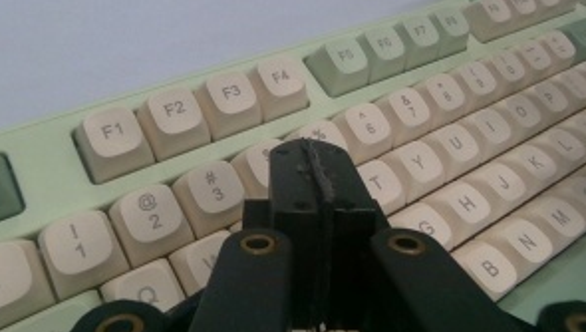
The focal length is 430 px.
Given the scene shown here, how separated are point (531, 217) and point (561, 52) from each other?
0.091 metres

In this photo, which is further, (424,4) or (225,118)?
(424,4)

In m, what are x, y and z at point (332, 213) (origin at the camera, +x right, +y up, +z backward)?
(0.007, -0.008, -0.077)

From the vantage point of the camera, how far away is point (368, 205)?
7.9 cm

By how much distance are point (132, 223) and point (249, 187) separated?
3.4cm

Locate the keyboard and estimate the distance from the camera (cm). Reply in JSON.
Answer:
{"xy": [167, 112], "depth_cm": 12.4}

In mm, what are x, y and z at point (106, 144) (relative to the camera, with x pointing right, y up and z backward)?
(-51, 6, -114)

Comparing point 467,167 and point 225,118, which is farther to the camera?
point 467,167

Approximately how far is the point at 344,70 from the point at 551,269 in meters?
0.092

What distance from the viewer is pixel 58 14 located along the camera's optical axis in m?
0.189

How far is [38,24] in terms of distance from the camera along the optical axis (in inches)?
7.19

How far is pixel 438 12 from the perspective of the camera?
182 millimetres

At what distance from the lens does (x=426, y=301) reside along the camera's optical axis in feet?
0.199

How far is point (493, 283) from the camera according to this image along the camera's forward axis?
0.125 meters

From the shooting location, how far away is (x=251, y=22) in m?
0.215

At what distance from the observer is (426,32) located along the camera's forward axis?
17.3cm

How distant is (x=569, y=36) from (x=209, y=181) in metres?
0.183

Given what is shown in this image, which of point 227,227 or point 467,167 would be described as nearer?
point 227,227
